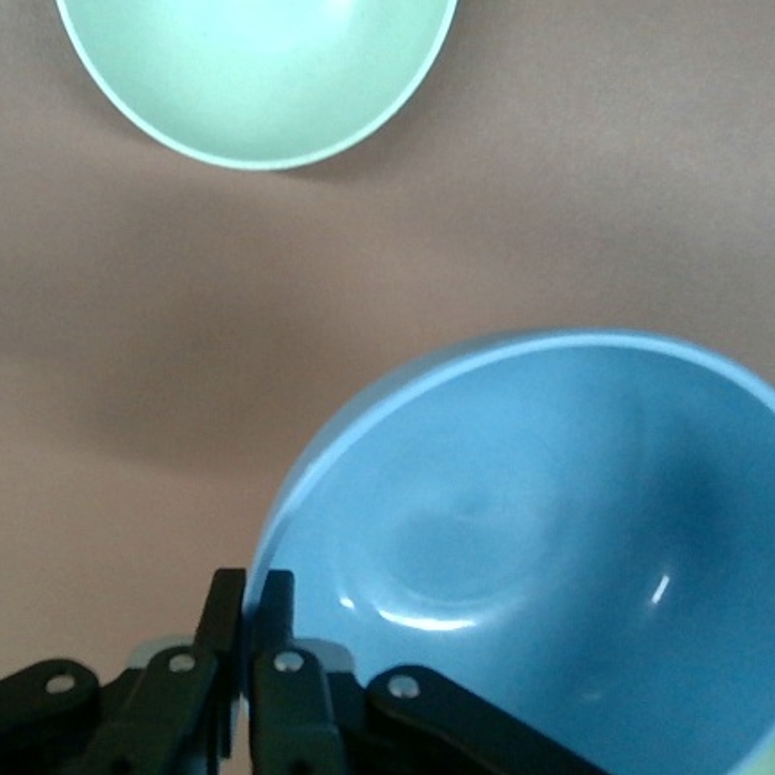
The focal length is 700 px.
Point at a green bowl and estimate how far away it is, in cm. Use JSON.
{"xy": [251, 51], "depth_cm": 27.3}
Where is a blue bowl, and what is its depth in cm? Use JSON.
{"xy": [582, 521], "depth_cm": 18.7}
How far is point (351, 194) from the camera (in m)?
0.304
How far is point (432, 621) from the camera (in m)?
0.198
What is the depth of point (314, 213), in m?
0.307
